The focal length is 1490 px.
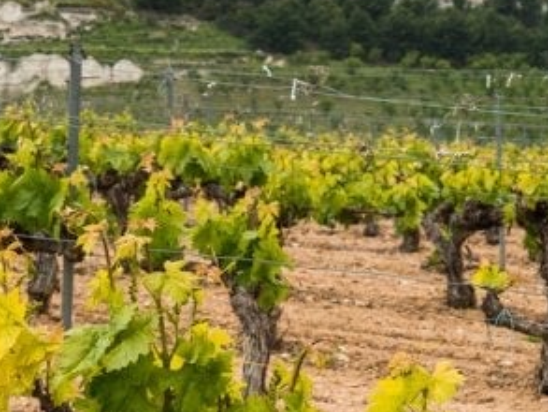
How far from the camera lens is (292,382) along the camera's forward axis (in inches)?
160

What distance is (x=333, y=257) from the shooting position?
17.6 metres

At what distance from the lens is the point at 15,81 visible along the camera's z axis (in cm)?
5831

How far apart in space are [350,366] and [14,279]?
588 cm

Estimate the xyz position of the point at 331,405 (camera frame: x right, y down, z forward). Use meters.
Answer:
(0.36, 1.22, 9.11)

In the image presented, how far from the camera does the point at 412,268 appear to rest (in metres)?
16.9

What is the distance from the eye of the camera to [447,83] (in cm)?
5233

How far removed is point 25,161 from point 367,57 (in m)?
51.5

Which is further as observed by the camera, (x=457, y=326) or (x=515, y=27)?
(x=515, y=27)

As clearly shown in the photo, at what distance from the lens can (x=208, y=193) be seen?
568 inches

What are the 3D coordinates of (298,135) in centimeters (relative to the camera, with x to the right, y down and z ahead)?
(43, -124, 2632)

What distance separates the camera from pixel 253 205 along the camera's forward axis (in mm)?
9865

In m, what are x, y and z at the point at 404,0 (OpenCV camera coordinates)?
(6.19, -9.67, 70.48)

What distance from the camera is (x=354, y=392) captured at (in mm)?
9693

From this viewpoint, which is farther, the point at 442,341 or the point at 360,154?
the point at 360,154

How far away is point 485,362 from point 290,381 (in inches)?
288

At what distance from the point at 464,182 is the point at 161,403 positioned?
10.5 metres

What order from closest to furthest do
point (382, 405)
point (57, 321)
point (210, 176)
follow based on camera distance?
point (382, 405) < point (57, 321) < point (210, 176)

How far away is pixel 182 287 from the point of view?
13.0ft

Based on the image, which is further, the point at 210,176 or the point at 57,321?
the point at 210,176

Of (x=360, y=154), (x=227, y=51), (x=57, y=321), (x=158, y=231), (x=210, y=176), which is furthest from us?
(x=227, y=51)

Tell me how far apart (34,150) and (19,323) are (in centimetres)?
587

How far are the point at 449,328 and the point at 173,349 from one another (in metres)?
8.71
